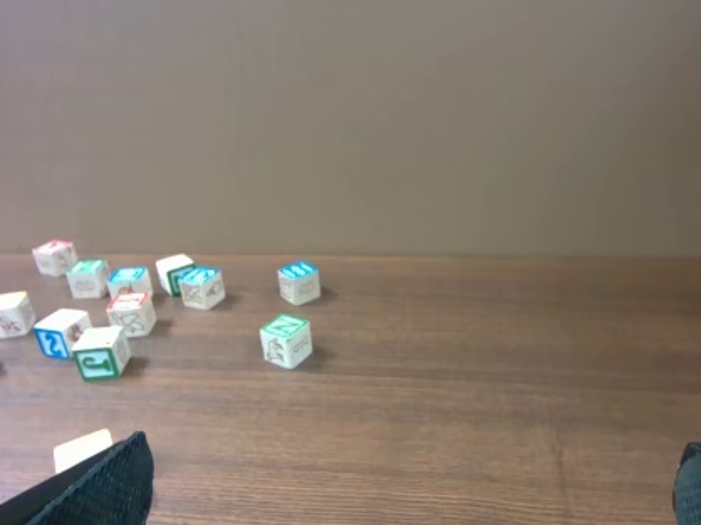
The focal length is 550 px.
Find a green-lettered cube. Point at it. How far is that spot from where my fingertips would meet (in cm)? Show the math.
Where the fingertips would meet: pixel (413, 468), depth ≈ 9.5 cm
Green-lettered cube: pixel (101, 351), depth ≈ 41.8 cm
Ahead = object depth - fingertip depth = 41.8 - 9.5 = 32.3 cm
Right of the fingertips ≈ -24.2 cm
Down from the fingertips ≈ 3.0 cm
Straight-line distance = √(ahead² + right² + down²) = √(32.3² + (-24.2)² + 3.0²) = 40.5 cm
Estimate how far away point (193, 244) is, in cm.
65.4
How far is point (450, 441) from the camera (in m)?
0.35
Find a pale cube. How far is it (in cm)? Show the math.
Position in the image: (287, 331)
Opposite edges: (282, 314), (290, 367)
Apparent size = √((290 - 282)² + (367 - 314)²) = 54 px
Real size ≈ 4.3 cm
Distance = focal length × real size / apparent size = 550 × 4.3 / 54 = 43.8 cm
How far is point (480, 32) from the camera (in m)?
0.53
